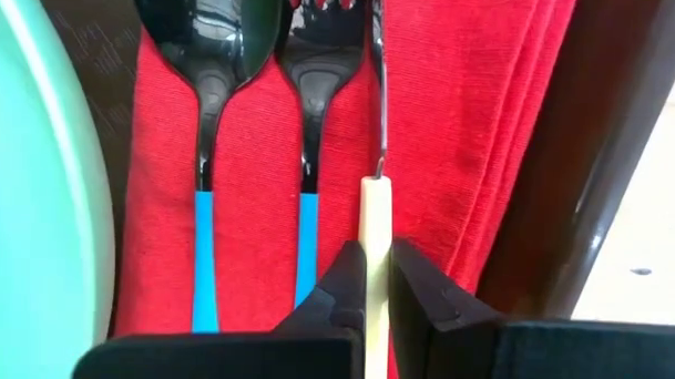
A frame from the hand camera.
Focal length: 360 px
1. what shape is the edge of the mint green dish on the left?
its edge is curved, like part of a circle or oval.
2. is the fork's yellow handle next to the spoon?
the fork is next to the spoon, but its handle is blue, not yellow.
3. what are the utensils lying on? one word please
napkin
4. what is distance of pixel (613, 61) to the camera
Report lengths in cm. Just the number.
8.7
